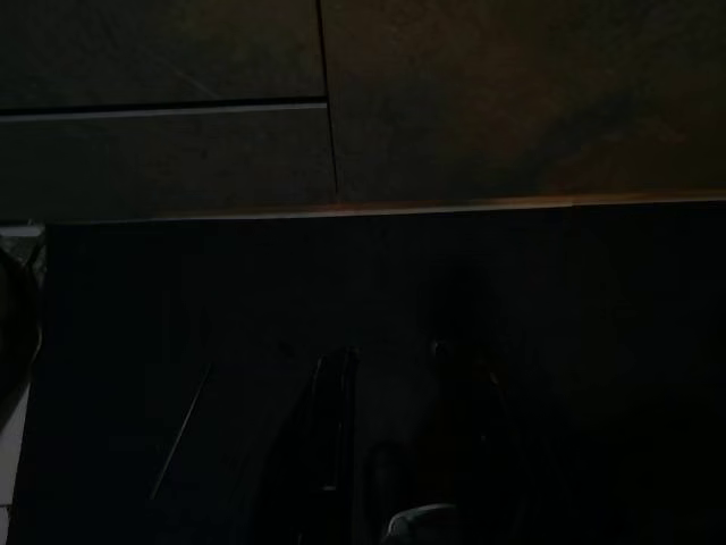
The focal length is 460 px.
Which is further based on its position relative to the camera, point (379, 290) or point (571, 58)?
point (379, 290)

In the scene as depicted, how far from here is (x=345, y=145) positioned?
488 millimetres

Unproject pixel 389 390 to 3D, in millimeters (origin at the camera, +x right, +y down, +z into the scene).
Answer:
(36, 181, 678)

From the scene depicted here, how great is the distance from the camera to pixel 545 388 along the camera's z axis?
677 mm

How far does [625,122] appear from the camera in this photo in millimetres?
465

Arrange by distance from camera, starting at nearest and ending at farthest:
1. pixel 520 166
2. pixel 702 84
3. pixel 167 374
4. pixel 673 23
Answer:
pixel 673 23 → pixel 702 84 → pixel 520 166 → pixel 167 374

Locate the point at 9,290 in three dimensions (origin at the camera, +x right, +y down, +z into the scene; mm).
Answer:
(-539, 33, 687)

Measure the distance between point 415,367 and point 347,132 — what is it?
1.231ft

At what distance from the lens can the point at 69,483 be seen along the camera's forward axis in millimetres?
653

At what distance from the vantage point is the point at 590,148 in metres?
0.520

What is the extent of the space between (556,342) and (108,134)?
0.647 m

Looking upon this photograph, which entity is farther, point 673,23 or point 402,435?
point 402,435

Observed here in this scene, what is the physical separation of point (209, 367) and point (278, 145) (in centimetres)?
37.7

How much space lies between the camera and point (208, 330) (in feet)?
2.309

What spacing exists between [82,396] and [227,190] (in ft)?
1.303

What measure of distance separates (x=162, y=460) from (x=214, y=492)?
9.0cm

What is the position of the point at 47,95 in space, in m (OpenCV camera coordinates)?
(-0.268, -0.145, 0.382)

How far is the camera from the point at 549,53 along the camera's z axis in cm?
36.1

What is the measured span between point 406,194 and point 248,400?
379 millimetres

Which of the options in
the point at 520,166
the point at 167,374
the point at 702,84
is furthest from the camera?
the point at 167,374

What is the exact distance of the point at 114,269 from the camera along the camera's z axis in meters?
0.729

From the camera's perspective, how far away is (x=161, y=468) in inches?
25.73

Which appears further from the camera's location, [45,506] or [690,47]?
[45,506]
